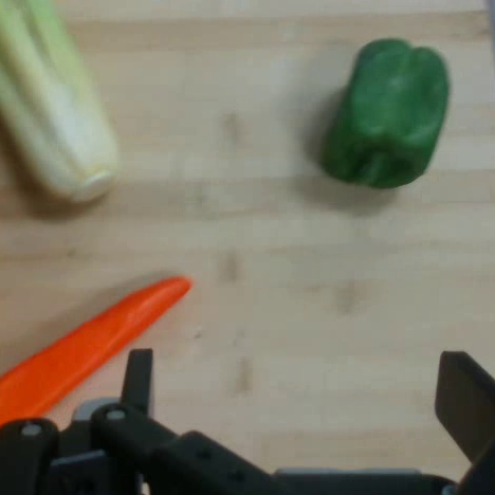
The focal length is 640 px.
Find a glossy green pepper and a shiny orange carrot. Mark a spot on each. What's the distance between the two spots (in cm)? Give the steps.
Glossy green pepper: pixel (385, 110), depth ≈ 37.3 cm
Shiny orange carrot: pixel (69, 365), depth ≈ 36.9 cm
Gap in the image plane ≈ 23.5 cm
Depth gap = 37.3 − 36.9 = 0.4 cm
Straight-line distance = √(gap in the image plane² + depth gap²) = √(23.5² + 0.4²) = 23.5 cm
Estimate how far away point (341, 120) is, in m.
0.387
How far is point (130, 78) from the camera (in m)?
0.445
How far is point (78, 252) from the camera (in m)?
0.414
